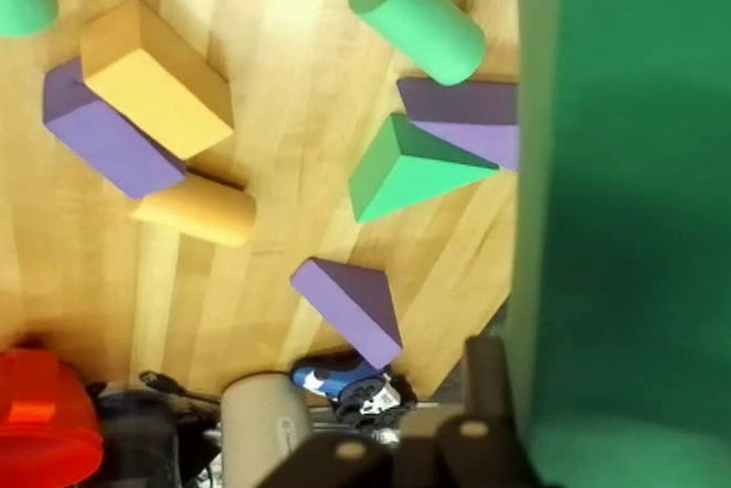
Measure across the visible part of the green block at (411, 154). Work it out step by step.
Actual span ~ 5.8 cm
Endpoints: (397, 113), (428, 198)
Span in the image = sqrt((428 - 397)**2 + (198 - 113)**2) = 90 px
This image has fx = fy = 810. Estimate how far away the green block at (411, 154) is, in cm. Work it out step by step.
Distance = focal length * actual span / span in the image = 810 * 5.8 / 90 = 52.2 cm
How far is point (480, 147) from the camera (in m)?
0.498
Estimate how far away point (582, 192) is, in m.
0.106
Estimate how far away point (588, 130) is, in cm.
10.2
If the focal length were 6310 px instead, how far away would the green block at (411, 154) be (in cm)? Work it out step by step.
Distance = focal length * actual span / span in the image = 6310 * 5.8 / 90 = 406.6 cm
